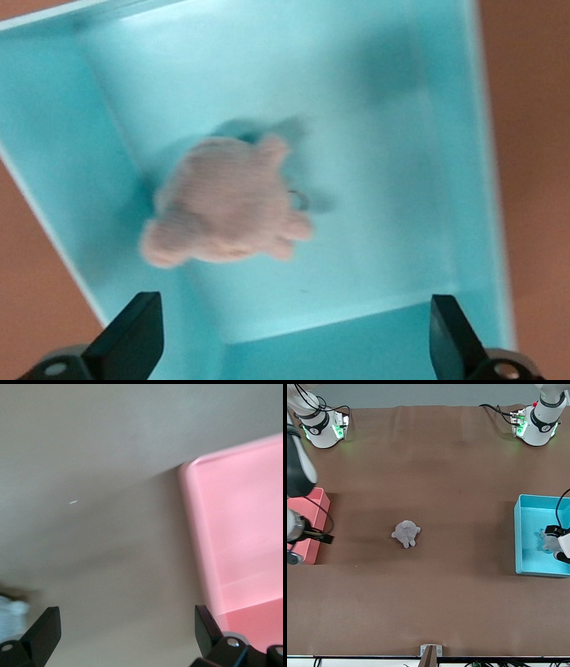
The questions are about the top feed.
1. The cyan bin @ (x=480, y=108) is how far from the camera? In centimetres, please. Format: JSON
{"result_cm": 23.0}
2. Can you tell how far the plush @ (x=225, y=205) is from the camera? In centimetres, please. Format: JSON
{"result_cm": 28.0}
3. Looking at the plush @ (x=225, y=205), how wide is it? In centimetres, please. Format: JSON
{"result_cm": 8.9}
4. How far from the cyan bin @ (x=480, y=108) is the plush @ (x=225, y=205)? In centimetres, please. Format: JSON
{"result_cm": 15.8}
